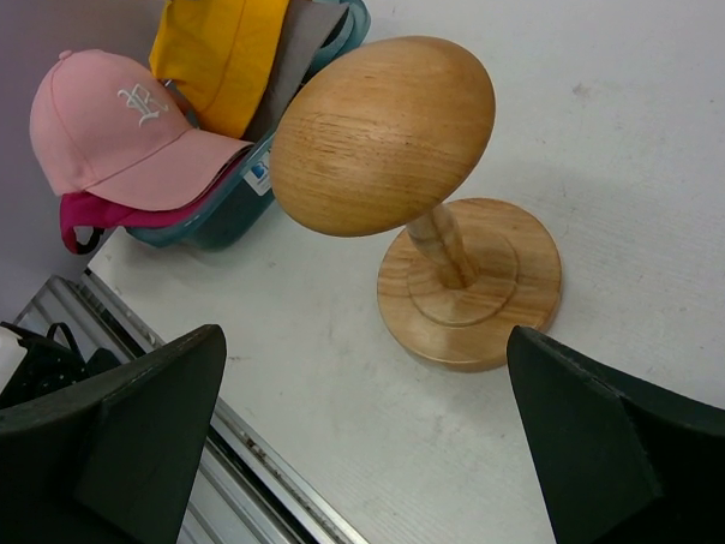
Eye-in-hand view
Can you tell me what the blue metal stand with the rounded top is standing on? The stand is made of wood rather than blue metal, and it is on a pale, flat surface.
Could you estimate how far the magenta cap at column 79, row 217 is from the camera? around 49.3 cm
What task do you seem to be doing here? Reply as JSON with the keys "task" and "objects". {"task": "moving hats between a bin and a display stand", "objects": ["hats", "bin", "stand"]}
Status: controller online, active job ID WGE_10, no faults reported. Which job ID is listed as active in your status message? The active job ID is WGE_10.
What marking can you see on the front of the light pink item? A white ornate letter
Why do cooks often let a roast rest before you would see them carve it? Resting lets the juices settle back into the meat, so less runs out when it is cut.
